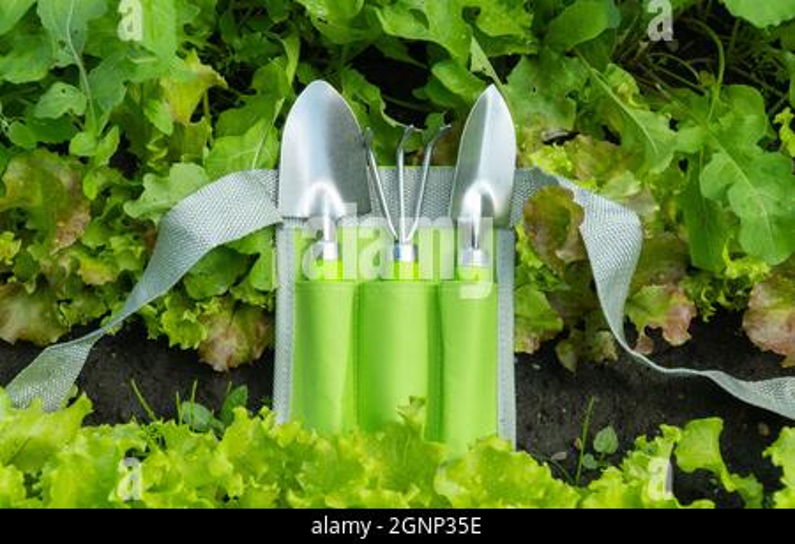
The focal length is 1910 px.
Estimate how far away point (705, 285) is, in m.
1.399
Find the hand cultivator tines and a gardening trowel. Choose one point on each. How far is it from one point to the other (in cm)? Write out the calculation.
Hand cultivator tines: at (403, 219), depth ~ 138.8 cm
Gardening trowel: at (483, 177), depth ~ 138.2 cm
Offset in the image plane ~ 6.5 cm
Depth offset = 138.8 - 138.2 = 0.6 cm
Total distance = sqrt(offset in the image plane**2 + depth offset**2) = sqrt(6.5**2 + 0.6**2) = 6.5 cm
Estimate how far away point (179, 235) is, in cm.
136.3
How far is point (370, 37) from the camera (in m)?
1.405
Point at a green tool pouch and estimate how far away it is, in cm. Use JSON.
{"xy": [398, 338], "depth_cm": 134.7}
